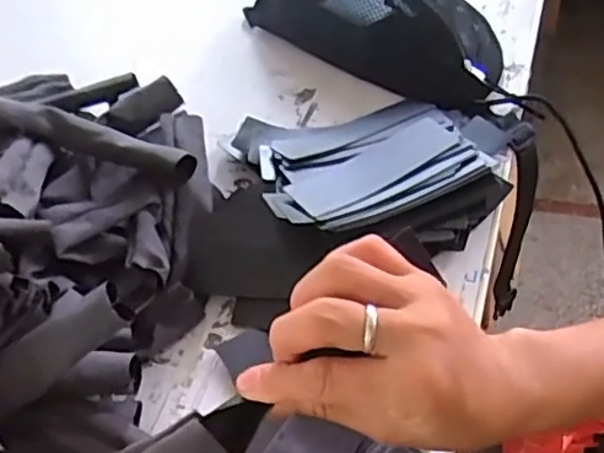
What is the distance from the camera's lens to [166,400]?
0.510 metres

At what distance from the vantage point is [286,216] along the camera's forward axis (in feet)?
1.741

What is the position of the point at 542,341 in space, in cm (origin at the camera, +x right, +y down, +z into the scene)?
(12.4, 6.0, 33.9)

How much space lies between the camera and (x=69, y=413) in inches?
19.04

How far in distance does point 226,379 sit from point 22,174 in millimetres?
215

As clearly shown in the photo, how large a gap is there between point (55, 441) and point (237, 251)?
189mm

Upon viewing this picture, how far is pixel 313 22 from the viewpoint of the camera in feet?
2.479

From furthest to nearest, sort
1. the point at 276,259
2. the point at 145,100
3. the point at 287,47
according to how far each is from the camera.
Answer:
the point at 287,47, the point at 145,100, the point at 276,259

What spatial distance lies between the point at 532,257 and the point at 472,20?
35.85 inches

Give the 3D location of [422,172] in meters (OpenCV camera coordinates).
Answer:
(0.100, -0.043, 0.556)

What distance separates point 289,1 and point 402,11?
129 millimetres

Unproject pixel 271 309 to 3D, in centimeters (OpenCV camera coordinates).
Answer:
(-2.1, 6.5, 53.5)

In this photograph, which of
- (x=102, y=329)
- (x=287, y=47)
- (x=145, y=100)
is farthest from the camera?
(x=287, y=47)

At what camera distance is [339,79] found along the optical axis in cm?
71.7

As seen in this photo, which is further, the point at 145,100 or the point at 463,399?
the point at 145,100

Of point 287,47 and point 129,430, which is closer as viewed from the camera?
point 129,430

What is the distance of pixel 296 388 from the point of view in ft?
0.973

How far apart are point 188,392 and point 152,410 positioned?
0.027 m

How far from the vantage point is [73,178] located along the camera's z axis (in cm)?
58.7

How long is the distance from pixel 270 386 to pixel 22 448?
0.867 ft

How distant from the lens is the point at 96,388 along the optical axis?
487 mm

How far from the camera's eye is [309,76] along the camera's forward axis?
2.393 feet
